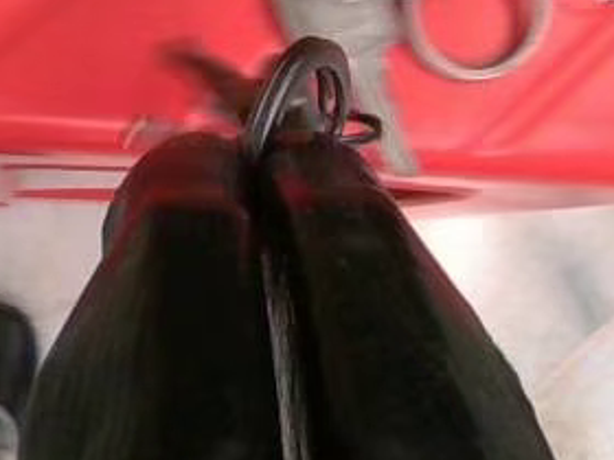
Compute the depth of pixel (588,274) in camera coordinates.

717 mm

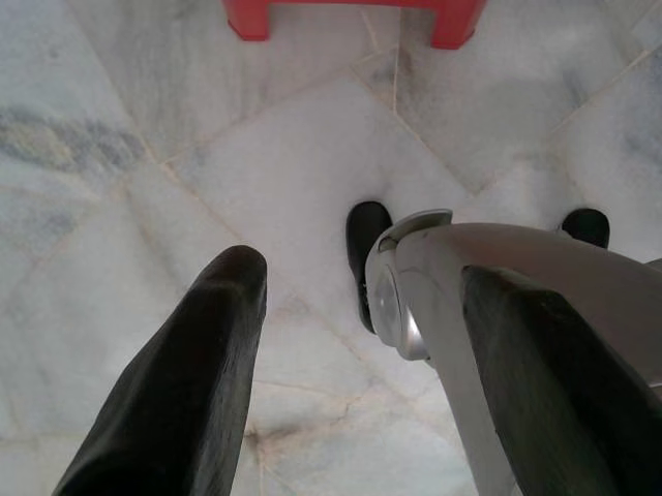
Compute the depth of pixel (129,76) in camera coordinates.

606 mm

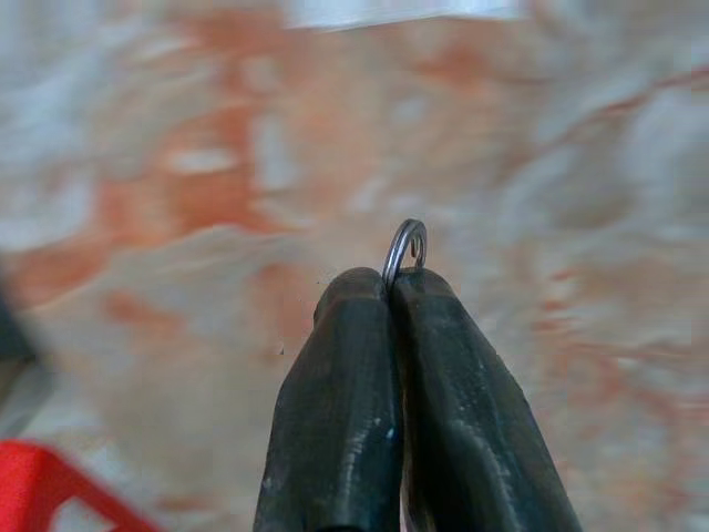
Compute the depth of pixel (109,42) in camera coordinates.

174 mm

